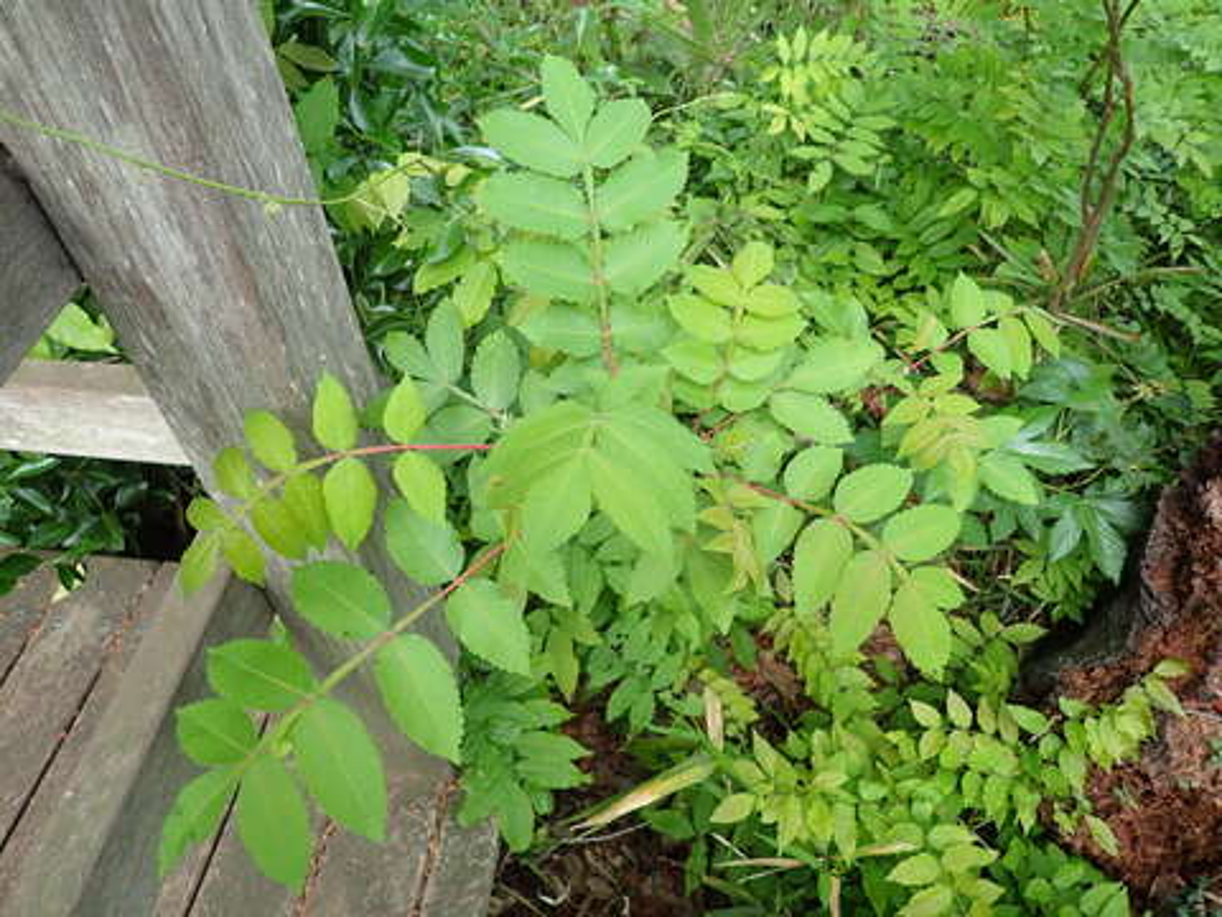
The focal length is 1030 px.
0.08m of clearance, enough for the green leaflet at [342, 767]? Yes or no?
Yes
Could you estimate how far the green leaflet at [342, 767] is from the camera?
It's 0.459m away.
What's the biggest dimension of the green leaflet at [342, 767]?
Approximately 0.066m.
